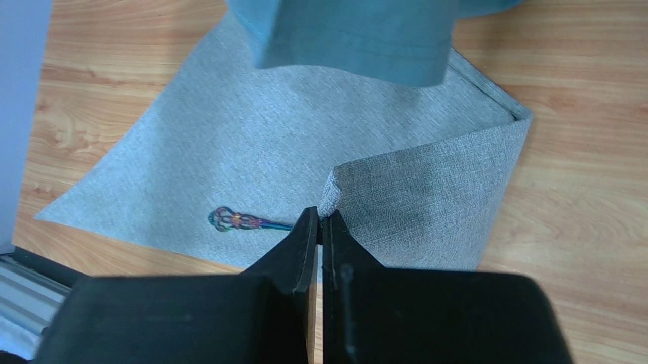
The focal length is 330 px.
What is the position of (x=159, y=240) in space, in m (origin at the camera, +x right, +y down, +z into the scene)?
(-0.183, 0.068, 0.370)

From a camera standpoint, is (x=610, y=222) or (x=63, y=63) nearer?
(x=610, y=222)

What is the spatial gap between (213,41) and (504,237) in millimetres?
345

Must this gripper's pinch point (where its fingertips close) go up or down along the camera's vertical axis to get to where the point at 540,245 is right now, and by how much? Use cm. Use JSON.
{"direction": "down", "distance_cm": 3.1}

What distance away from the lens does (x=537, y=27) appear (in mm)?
249

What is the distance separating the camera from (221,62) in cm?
35.3

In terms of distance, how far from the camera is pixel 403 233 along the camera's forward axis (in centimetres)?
18.2

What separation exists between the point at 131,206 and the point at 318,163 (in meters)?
0.244

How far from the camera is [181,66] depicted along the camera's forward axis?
373 mm

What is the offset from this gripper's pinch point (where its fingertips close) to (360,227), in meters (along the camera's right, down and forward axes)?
(0.020, 0.006, 0.013)

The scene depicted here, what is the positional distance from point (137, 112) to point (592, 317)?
484mm

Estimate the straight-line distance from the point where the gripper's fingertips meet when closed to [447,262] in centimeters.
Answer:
11.3

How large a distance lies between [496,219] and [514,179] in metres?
0.033

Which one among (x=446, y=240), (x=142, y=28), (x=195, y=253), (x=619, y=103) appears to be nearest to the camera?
(x=446, y=240)

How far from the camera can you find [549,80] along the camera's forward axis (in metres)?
0.244

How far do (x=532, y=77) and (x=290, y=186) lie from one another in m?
0.221

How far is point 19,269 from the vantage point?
466 millimetres

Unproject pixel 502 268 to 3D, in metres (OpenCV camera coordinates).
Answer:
(0.140, 0.067, 0.248)

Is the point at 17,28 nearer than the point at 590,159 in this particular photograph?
No

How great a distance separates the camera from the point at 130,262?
0.385 metres

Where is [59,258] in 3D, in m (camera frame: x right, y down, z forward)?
(-0.351, 0.105, 0.434)

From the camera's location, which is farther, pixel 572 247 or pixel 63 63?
pixel 63 63

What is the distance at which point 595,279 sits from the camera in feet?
0.745

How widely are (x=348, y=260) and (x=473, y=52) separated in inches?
9.70

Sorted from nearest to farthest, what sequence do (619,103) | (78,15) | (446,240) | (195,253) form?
(446,240) → (619,103) → (195,253) → (78,15)

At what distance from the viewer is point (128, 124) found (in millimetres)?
403

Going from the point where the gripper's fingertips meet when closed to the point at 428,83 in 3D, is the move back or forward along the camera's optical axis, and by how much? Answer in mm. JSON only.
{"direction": "forward", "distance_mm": 22}
